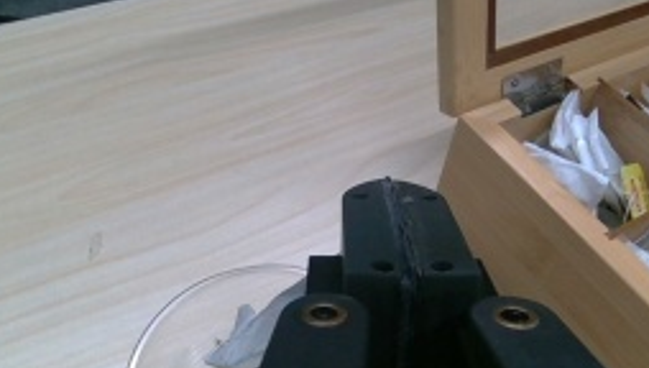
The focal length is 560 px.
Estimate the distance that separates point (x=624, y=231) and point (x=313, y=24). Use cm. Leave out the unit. 28.6
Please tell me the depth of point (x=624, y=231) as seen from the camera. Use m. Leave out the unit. 0.204
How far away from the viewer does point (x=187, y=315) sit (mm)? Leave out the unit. 253
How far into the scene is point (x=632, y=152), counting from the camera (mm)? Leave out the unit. 260
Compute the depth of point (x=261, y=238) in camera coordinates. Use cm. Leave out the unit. 28.6
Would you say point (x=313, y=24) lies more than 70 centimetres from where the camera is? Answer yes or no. No
